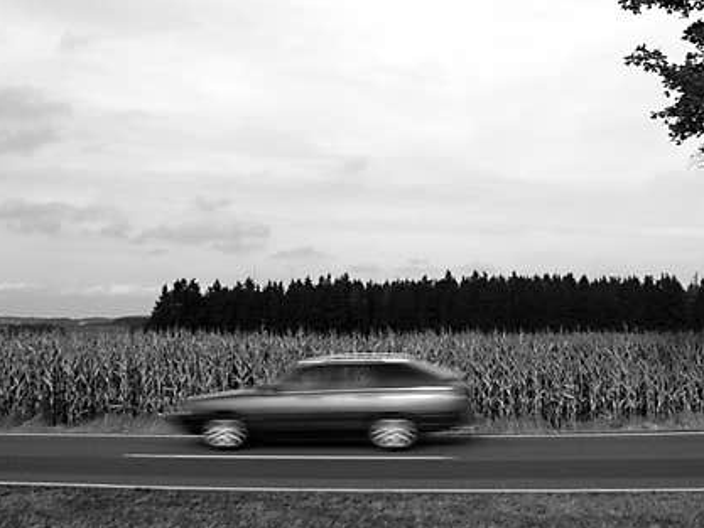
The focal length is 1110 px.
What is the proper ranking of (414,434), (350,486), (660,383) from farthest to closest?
1. (660,383)
2. (414,434)
3. (350,486)

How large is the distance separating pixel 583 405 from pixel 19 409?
51.1 ft

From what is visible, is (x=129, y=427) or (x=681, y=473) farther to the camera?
(x=129, y=427)

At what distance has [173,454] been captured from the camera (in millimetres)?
21473

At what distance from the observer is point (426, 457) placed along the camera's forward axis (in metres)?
19.9

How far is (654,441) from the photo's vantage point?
72.2 feet

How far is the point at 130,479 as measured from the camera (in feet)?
59.7

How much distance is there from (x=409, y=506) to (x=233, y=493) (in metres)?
2.76

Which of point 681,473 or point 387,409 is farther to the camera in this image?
point 387,409

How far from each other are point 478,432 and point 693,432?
4.72 metres

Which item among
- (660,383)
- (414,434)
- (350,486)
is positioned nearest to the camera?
(350,486)

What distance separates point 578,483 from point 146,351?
17.8 meters

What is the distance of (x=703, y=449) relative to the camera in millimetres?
20170

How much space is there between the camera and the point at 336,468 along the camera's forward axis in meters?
18.9

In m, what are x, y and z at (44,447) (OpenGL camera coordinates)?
(-6.18, -3.70, -23.59)

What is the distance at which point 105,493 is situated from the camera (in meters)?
16.9

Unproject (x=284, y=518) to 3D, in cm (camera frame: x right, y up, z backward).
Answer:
(-85, -327, -1476)

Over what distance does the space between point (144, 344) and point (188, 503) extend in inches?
662

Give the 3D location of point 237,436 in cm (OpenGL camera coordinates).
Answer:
(-216, -327, -2184)

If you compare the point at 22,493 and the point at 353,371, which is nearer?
the point at 22,493

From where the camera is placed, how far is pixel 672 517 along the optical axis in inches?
539

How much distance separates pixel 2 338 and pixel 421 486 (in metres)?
21.1

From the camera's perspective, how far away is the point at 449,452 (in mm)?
20688
